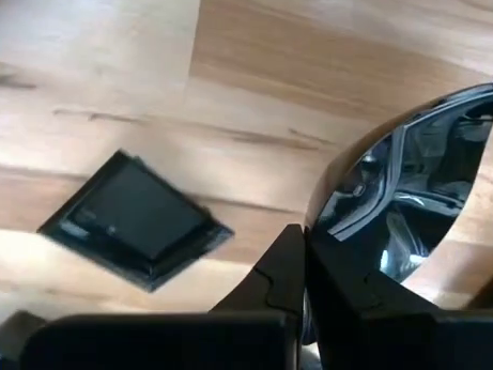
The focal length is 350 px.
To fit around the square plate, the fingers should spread 6.5 centimetres.
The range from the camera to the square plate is 16.8 centimetres.
